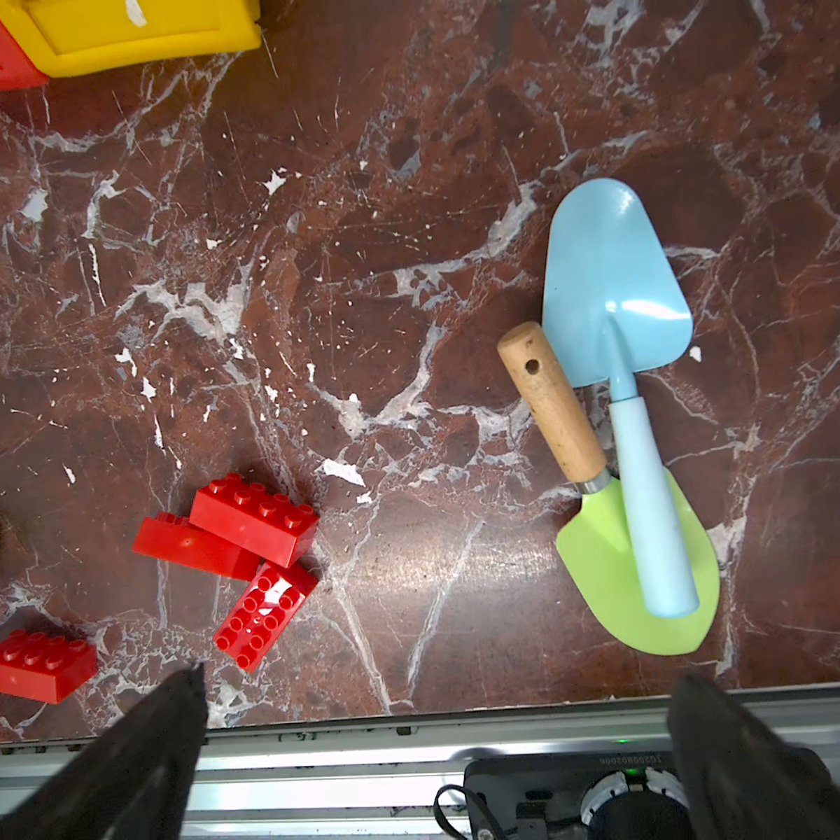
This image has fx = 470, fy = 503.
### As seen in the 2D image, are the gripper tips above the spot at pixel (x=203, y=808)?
Yes.

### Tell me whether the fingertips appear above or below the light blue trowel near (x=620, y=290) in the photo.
Below.

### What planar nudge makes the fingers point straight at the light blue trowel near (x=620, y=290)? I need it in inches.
3.8 in to the right; 1.4 in up.

